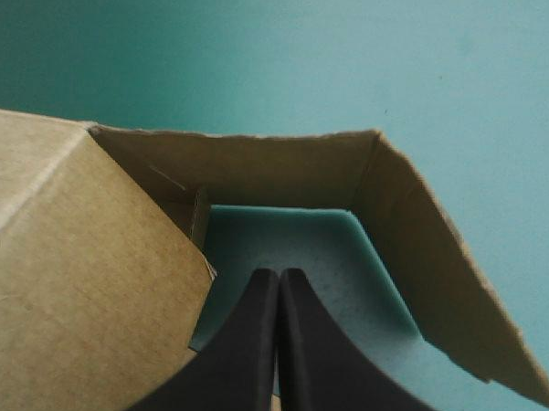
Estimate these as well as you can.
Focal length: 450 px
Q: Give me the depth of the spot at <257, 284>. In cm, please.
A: About 10.8 cm.
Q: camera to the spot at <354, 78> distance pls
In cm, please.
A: The depth is 37.8 cm.
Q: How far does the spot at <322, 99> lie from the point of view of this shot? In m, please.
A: Roughly 0.374 m.
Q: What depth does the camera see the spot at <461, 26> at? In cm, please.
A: Depth: 38.7 cm.
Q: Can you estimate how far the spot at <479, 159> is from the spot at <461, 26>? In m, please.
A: Just about 0.124 m.
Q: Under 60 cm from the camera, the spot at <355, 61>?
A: Yes.
